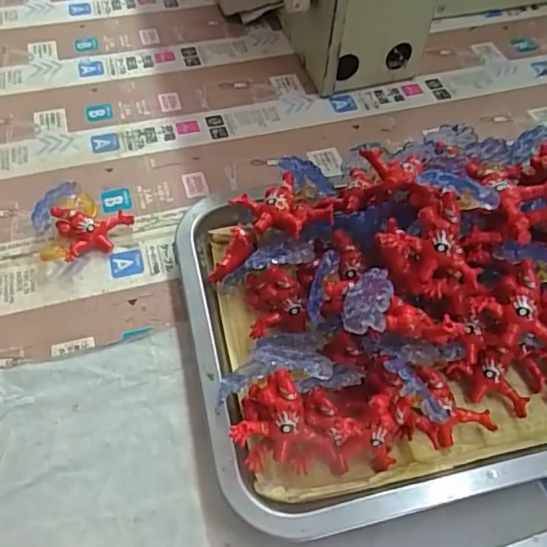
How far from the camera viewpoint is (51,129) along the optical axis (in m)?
0.425

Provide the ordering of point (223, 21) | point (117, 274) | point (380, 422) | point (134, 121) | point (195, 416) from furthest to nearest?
point (223, 21)
point (134, 121)
point (117, 274)
point (195, 416)
point (380, 422)

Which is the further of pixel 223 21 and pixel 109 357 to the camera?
pixel 223 21

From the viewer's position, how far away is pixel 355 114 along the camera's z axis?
450 millimetres

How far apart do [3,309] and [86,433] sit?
0.324ft

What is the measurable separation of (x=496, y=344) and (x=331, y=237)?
0.105m

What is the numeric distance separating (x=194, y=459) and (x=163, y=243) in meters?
0.144

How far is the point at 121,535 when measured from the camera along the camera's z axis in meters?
0.258

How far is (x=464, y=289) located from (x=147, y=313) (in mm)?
180

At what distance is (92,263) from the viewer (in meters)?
0.351

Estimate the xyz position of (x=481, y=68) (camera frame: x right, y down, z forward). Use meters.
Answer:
(0.184, -0.181, 0.492)

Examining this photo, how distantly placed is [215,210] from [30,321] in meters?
0.128

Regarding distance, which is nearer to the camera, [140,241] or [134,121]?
[140,241]

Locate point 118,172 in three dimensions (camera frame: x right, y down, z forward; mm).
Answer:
(-111, -72, 398)

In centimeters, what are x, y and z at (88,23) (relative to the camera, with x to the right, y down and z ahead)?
(-17.0, -23.0, 51.1)

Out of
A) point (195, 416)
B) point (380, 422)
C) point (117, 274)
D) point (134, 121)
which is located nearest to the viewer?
point (380, 422)

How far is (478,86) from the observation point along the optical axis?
1.558ft

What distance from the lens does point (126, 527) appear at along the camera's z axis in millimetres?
260

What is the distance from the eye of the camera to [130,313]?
330 mm

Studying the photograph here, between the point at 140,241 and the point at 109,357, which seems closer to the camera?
the point at 109,357

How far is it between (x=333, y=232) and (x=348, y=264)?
0.021m

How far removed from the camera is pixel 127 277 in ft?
1.126

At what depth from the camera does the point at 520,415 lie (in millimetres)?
294
